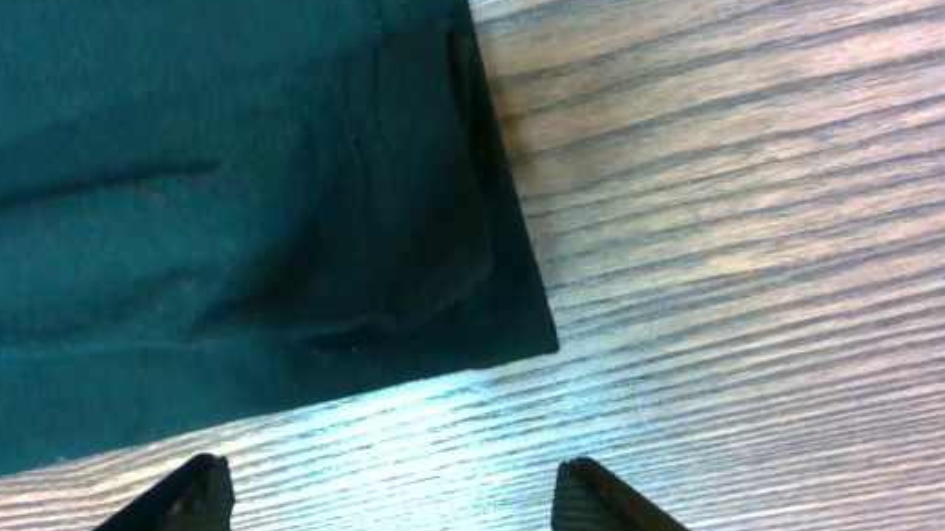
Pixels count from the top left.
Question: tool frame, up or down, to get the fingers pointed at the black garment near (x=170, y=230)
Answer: up

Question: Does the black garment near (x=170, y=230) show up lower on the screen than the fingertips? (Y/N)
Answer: N

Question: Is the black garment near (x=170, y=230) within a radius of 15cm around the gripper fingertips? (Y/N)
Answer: Y

